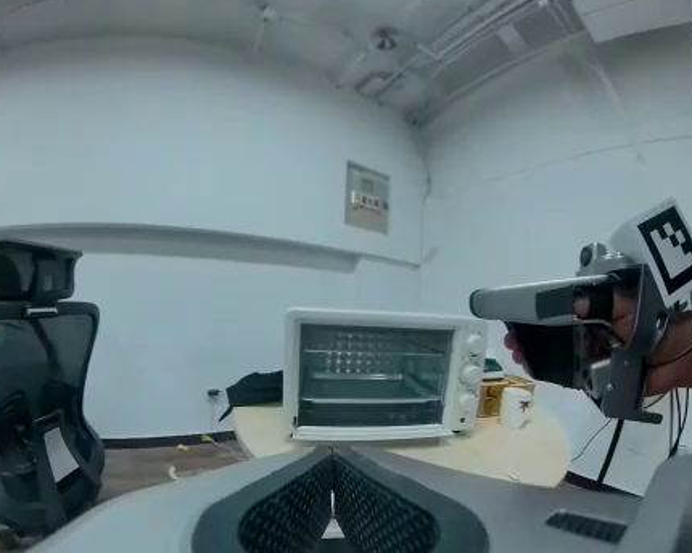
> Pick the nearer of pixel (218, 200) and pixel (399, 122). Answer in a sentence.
Measured from the camera, the closer of pixel (218, 200) and pixel (399, 122) is pixel (218, 200).
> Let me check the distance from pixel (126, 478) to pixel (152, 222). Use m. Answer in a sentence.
The actual distance between pixel (126, 478) and pixel (152, 222) is close to 1.56m.
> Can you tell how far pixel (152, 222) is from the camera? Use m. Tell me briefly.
The depth at pixel (152, 222) is 1.22m.
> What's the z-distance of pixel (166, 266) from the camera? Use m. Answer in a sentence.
From the look of it, pixel (166, 266) is 1.33m from the camera.
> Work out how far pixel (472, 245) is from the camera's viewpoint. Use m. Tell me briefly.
In this image, the depth of pixel (472, 245) is roughly 1.90m.
